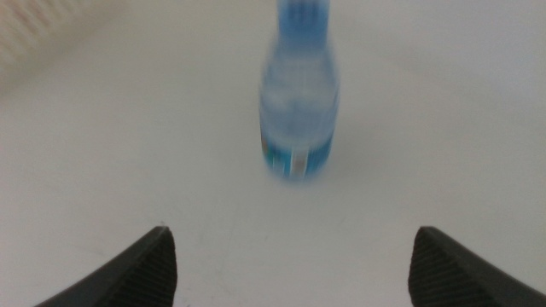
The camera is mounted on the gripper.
Q: what move, relative to the hand itself, reaches the blue cap
(Unit: inches)
A: right 0.6, up 2.7, forward 5.6
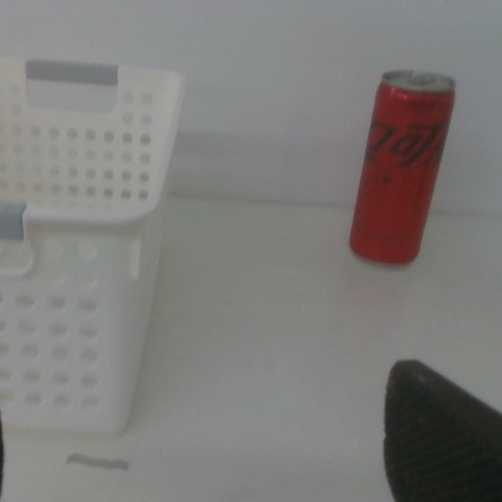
Q: what move, relative to the hand itself, reaches the can @ (x=416, y=92)
(Unit: inches)
A: right 6.5, up 0.4, forward 13.7
